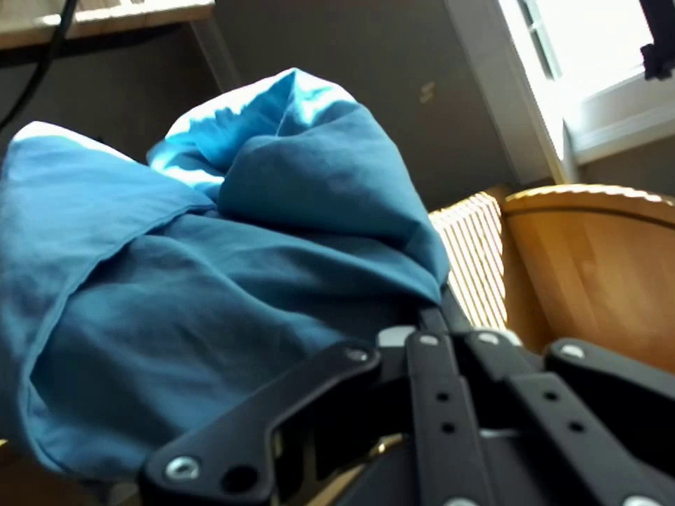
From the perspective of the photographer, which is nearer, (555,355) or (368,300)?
(555,355)

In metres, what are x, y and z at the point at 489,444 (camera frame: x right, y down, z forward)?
(0.027, 0.035, 0.093)

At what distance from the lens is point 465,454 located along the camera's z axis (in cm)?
8.0

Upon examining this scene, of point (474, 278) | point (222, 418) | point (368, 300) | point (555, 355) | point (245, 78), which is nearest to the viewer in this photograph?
point (222, 418)

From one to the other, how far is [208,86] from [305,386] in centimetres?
139.6

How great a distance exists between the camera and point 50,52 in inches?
20.15

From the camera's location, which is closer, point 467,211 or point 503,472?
point 503,472

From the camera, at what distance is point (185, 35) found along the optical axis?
1.364 m

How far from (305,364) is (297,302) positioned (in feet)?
0.115

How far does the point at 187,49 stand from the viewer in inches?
53.52

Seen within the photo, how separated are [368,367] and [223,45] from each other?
52.67 inches

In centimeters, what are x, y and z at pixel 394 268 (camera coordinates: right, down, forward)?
(1.6, 0.4, 14.9)

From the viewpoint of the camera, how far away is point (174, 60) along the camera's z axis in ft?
4.394

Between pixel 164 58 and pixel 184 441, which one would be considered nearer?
pixel 184 441

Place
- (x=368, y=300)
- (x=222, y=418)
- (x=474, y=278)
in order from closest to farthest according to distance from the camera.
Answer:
1. (x=222, y=418)
2. (x=368, y=300)
3. (x=474, y=278)

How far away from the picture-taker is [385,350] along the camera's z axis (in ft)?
0.433

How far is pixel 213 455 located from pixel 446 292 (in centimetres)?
9.2

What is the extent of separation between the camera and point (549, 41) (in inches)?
32.24

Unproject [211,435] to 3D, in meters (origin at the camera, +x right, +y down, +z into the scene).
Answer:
(-0.023, 0.033, 0.094)

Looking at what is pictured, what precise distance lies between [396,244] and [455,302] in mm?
25

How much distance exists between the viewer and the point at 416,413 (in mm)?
93

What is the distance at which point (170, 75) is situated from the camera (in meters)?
1.331

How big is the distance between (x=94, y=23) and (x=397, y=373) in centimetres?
53.5
